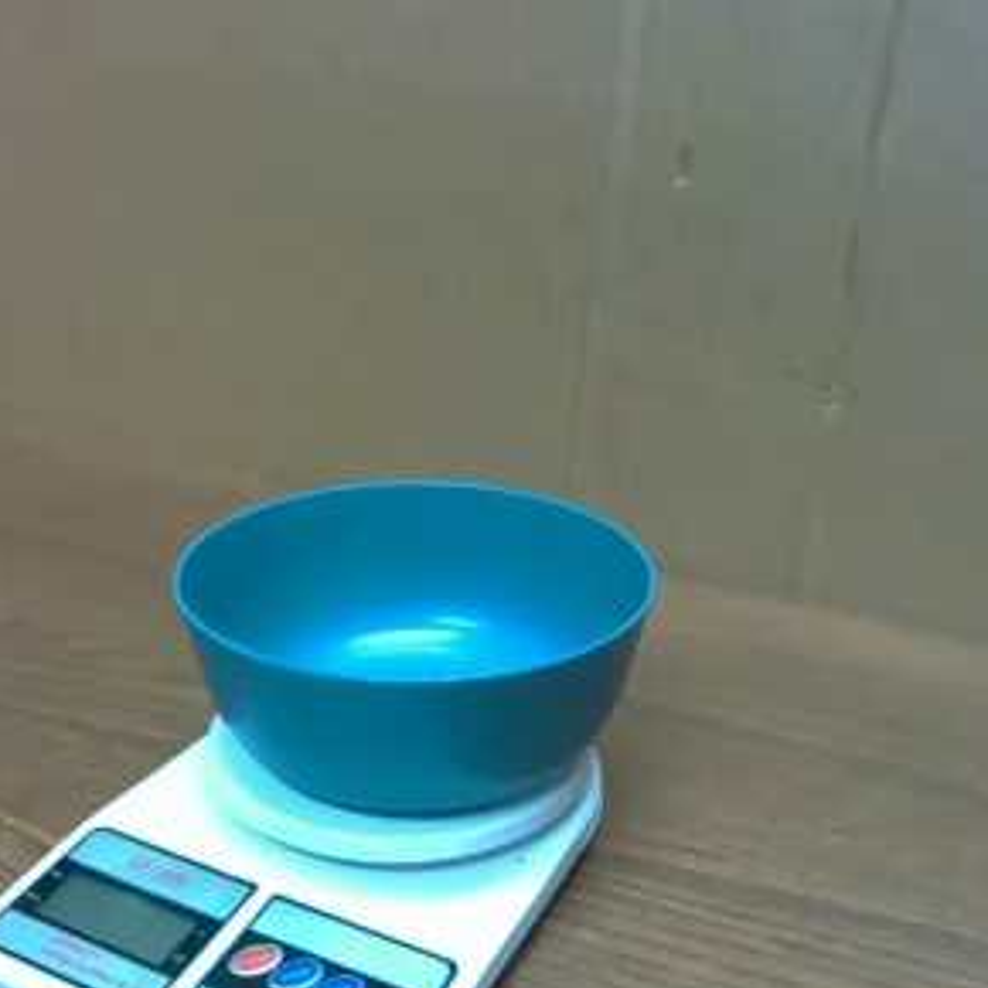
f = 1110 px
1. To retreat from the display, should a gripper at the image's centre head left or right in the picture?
right
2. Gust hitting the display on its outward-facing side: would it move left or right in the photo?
right
